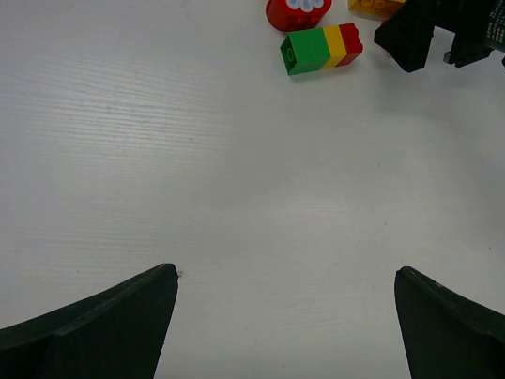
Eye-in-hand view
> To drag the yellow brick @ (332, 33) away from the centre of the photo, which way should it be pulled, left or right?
right
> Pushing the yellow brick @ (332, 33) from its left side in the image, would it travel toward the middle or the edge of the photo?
the edge
